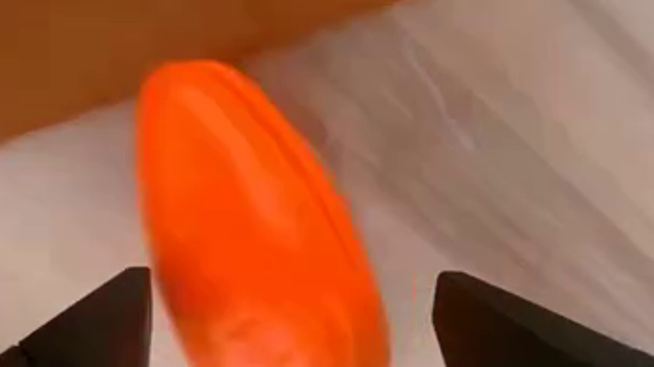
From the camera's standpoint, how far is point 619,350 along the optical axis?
0.08 m

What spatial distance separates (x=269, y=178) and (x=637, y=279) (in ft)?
0.32

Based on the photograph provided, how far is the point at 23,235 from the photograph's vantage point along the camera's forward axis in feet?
0.42

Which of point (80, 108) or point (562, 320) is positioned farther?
point (80, 108)

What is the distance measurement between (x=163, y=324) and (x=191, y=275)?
0.167 ft

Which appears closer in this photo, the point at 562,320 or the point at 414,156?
the point at 562,320

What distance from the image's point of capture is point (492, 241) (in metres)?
0.14

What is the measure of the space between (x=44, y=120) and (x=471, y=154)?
0.09 meters

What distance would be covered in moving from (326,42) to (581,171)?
0.06 metres

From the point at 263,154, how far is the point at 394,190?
4.4 cm

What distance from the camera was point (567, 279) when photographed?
149mm

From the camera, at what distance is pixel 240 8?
0.357 feet

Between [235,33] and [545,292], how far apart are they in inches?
3.64

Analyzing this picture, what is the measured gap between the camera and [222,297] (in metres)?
0.10

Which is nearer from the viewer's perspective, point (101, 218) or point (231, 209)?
point (231, 209)

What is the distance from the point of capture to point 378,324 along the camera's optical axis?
0.10 meters

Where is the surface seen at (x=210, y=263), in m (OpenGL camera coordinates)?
(-0.019, -0.013, -0.099)

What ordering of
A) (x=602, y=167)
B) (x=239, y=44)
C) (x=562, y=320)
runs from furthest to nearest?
(x=602, y=167)
(x=239, y=44)
(x=562, y=320)

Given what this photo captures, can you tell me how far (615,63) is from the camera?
0.13 meters

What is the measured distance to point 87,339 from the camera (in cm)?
7.3

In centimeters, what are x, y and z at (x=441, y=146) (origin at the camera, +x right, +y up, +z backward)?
(2.2, 0.7, -13.0)

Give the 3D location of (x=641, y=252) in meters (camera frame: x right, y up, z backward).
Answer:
(0.068, -0.015, -0.147)

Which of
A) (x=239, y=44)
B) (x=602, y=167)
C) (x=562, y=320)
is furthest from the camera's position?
(x=602, y=167)
